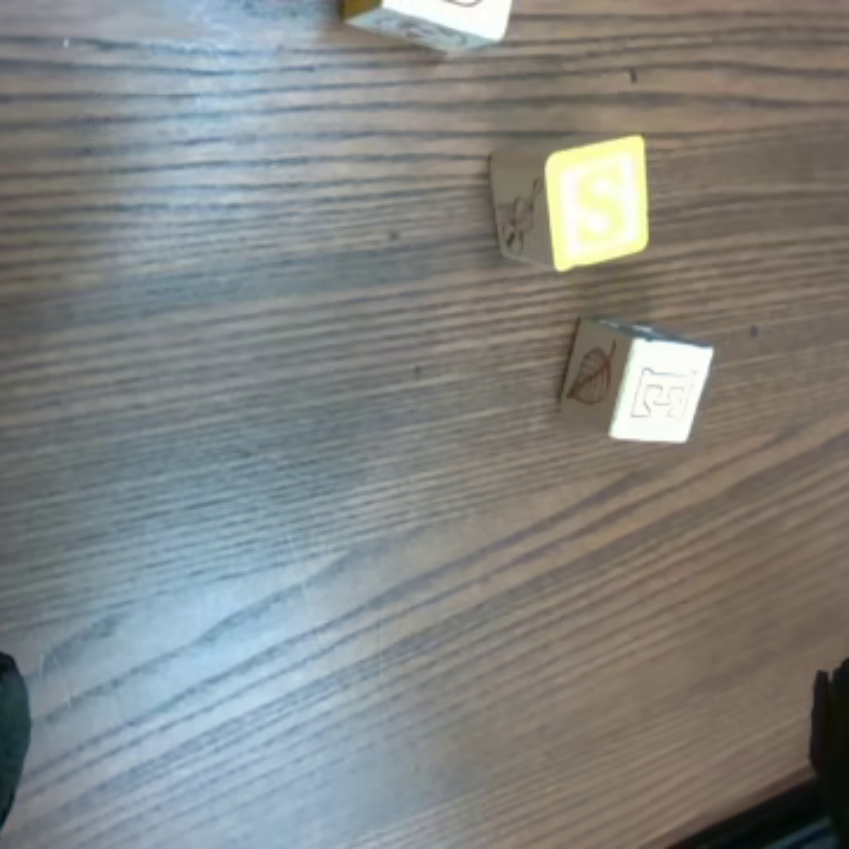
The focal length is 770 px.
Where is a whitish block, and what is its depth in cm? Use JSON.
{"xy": [637, 369], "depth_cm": 21.9}
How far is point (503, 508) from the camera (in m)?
0.26
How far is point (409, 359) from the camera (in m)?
0.22
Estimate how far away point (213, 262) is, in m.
0.19
